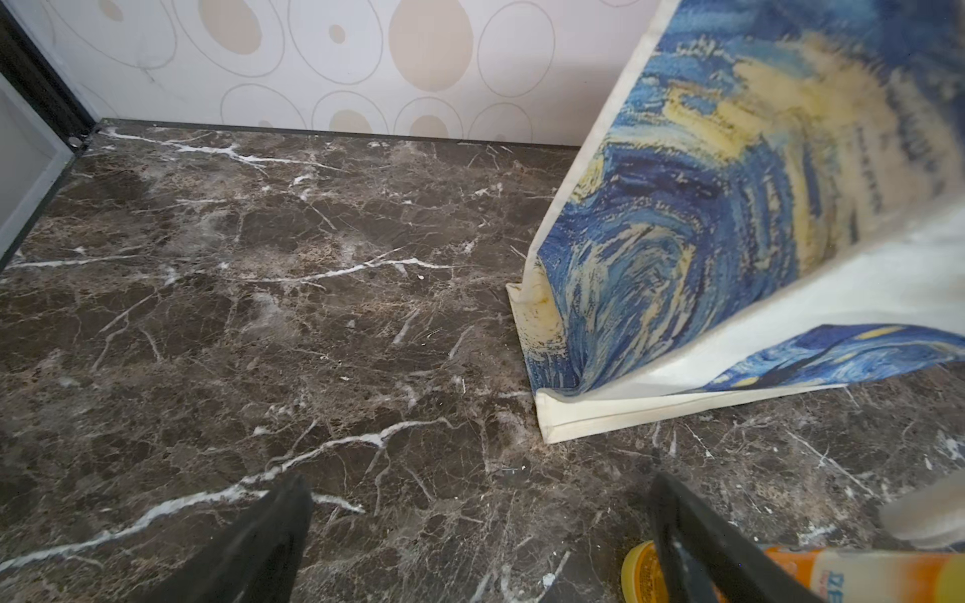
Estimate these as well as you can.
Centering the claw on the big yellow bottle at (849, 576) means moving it 5.3 inches right and 2.0 inches down.
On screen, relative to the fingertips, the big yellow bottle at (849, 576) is lower.
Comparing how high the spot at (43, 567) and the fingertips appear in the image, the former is lower.
